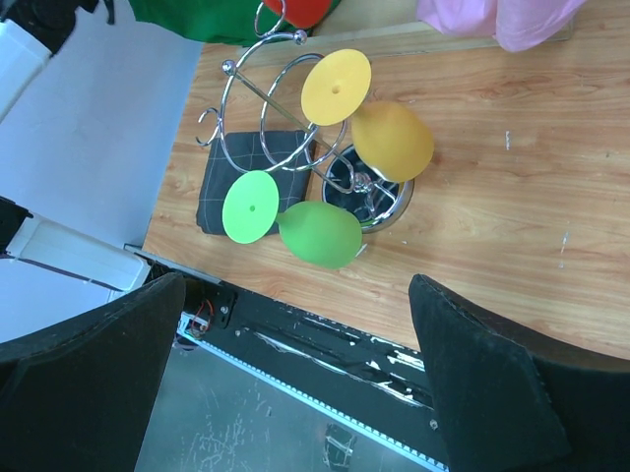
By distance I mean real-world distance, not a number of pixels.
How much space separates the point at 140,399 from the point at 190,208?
29.40 inches

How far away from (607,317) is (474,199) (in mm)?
193

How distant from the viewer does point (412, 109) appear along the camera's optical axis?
57.6cm

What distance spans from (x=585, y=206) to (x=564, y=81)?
16.2 centimetres

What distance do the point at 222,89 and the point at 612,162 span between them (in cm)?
72.3

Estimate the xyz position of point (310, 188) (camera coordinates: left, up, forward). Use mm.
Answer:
(3, 76, 650)

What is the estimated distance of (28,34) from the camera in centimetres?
43.1

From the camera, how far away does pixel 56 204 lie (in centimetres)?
79.5

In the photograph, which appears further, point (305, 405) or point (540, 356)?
point (305, 405)

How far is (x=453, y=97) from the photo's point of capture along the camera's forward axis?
545mm

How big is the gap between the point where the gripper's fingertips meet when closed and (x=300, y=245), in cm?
28.9

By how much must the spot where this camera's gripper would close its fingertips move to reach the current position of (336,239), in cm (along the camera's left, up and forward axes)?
(-3.5, 1.2, 31.2)

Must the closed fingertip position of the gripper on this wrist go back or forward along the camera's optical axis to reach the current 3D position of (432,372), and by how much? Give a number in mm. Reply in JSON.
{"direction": "back", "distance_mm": 25}

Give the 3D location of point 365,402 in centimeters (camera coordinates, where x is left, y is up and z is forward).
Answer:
(-7.3, -23.1, 52.0)

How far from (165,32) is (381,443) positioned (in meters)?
0.97

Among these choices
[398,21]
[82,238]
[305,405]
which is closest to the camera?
[82,238]

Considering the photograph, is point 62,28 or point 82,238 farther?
point 82,238

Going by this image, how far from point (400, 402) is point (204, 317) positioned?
1.288 feet

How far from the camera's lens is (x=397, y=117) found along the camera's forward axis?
1.344 feet

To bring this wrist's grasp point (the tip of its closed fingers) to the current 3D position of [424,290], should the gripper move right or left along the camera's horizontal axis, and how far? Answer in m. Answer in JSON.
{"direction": "right", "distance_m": 0.046}

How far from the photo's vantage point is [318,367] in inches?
22.42

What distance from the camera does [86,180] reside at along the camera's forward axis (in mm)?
833

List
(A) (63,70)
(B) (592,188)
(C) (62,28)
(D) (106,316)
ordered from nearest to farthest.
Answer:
(D) (106,316), (B) (592,188), (C) (62,28), (A) (63,70)

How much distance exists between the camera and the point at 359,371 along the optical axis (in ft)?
1.76

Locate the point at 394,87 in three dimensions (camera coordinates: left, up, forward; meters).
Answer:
(-0.130, 0.231, 0.603)

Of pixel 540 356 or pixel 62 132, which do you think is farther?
pixel 62 132

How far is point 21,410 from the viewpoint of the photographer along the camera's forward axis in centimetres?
6.7
